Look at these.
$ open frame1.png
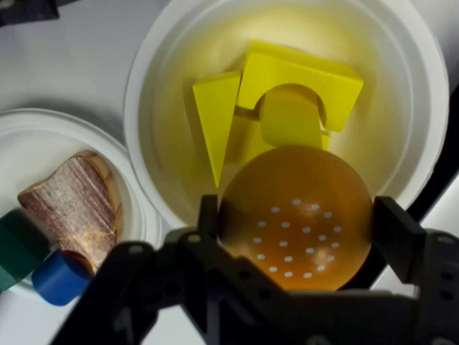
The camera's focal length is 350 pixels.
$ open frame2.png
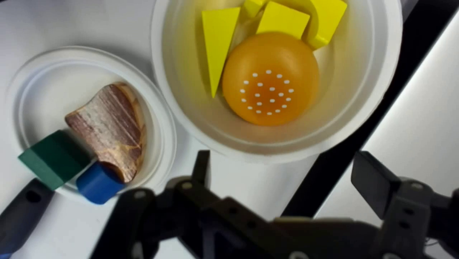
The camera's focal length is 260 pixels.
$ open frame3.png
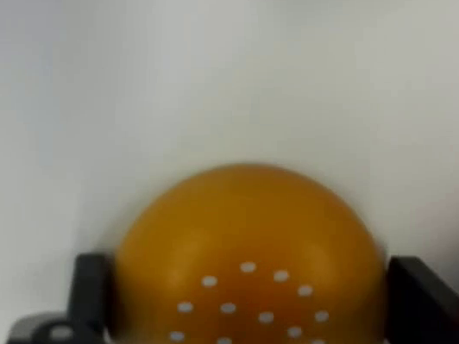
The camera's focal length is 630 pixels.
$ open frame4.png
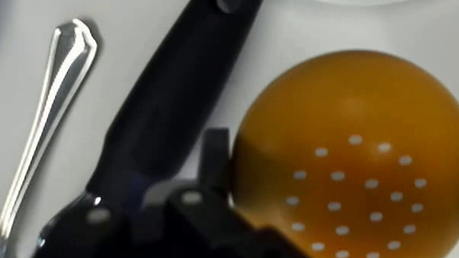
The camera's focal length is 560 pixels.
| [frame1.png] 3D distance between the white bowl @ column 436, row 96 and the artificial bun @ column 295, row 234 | 10.2 centimeters |
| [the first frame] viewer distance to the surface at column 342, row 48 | 19.3 centimeters |
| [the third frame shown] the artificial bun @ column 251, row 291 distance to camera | 14.9 centimeters |
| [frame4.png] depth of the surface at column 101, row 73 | 25.6 centimeters |
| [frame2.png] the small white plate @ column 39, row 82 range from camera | 22.0 centimeters |
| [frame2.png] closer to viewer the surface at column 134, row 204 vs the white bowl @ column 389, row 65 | The surface at column 134, row 204 |
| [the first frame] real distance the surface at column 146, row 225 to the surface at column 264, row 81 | 12.7 centimeters |
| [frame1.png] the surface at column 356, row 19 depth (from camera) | 17.6 centimeters |
